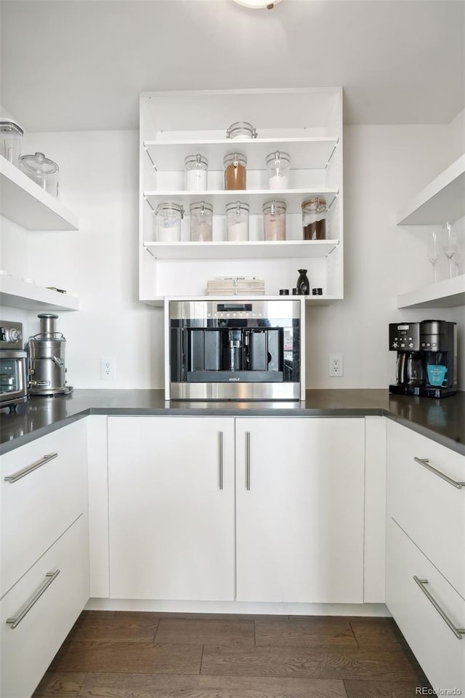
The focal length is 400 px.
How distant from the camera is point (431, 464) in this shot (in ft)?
3.70

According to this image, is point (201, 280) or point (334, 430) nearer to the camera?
point (334, 430)

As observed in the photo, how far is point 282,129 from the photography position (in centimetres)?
202

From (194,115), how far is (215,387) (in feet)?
4.23

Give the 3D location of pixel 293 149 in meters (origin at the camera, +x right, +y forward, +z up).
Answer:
(0.28, 1.85, 0.91)

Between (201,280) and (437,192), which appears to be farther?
(201,280)

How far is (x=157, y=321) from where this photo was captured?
2123 millimetres

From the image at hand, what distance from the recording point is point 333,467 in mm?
1490

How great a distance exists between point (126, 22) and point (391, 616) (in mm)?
2421

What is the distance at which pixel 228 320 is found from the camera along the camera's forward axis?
5.64ft

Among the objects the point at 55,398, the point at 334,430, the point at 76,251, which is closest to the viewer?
the point at 334,430

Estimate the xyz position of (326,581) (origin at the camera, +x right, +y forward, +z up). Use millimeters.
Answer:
(348, 1496, -858)

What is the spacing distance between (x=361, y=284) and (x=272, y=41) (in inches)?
44.2

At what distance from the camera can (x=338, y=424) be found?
1492 millimetres

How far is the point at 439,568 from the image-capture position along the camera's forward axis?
1.08 metres

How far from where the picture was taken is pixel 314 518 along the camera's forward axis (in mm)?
1495

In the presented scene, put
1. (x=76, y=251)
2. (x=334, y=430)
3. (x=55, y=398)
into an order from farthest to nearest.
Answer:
(x=76, y=251) → (x=55, y=398) → (x=334, y=430)

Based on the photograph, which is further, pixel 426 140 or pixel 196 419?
pixel 426 140

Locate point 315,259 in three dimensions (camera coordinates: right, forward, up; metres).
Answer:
(0.42, 2.06, 0.46)

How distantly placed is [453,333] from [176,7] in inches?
64.3

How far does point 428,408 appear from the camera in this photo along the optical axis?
1.47 metres

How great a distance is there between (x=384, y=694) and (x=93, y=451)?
1.22 metres

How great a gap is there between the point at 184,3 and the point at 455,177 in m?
1.12
